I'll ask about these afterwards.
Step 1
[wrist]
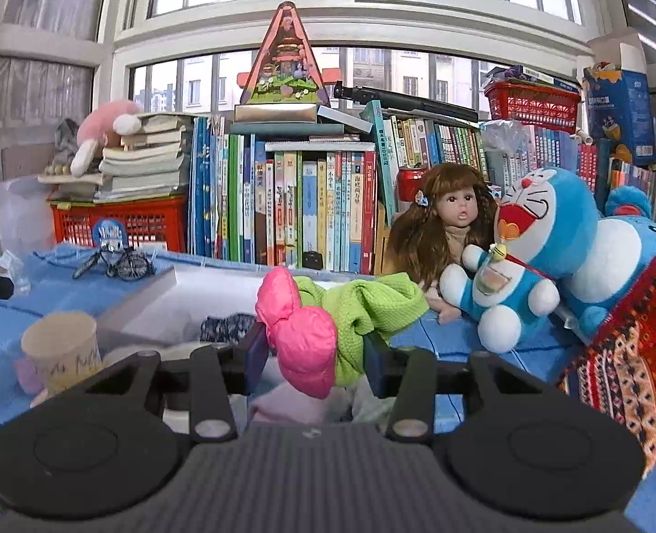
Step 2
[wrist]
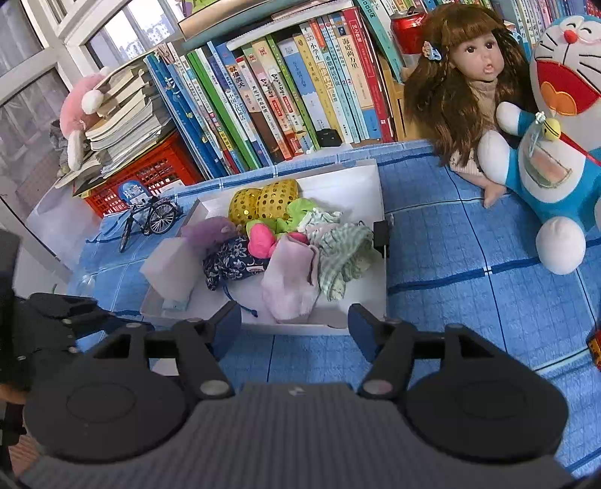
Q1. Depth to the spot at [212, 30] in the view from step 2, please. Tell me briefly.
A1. It's roughly 335 mm from the lens.

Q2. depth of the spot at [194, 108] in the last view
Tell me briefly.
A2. The spot at [194, 108] in the last view sits about 420 mm away.

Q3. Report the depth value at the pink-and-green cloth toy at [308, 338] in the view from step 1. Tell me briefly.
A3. Roughly 125 mm from the viewpoint.

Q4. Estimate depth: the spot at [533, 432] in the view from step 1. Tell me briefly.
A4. Roughly 50 mm.

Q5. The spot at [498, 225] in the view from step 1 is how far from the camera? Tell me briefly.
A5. Close to 419 mm.

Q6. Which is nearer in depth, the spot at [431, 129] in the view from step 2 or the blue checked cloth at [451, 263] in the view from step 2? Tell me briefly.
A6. The blue checked cloth at [451, 263] in the view from step 2 is in front.

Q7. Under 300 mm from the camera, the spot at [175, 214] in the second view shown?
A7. No.

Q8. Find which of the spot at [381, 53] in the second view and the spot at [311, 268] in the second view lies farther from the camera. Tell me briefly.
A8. the spot at [381, 53] in the second view

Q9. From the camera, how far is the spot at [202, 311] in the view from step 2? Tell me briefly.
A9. 324 mm, roughly.

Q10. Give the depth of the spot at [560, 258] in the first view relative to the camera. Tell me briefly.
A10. Its depth is about 327 mm.

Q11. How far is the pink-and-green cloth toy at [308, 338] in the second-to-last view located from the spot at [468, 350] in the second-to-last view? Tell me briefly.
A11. I get 327 mm.

